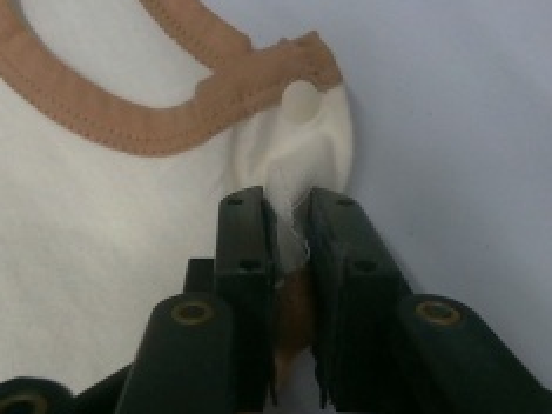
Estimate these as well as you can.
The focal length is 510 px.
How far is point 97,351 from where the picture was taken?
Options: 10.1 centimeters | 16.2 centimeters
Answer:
10.1 centimeters
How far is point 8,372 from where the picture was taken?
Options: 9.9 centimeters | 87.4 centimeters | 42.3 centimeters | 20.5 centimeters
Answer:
9.9 centimeters
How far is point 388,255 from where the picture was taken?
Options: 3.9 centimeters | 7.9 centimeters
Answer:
7.9 centimeters
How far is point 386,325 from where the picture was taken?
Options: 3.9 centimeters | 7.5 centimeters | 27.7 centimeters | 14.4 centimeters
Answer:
7.5 centimeters
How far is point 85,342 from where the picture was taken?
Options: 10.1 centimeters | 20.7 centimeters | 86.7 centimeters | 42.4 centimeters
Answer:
10.1 centimeters
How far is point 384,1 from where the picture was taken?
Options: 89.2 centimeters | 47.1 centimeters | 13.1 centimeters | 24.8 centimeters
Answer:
13.1 centimeters
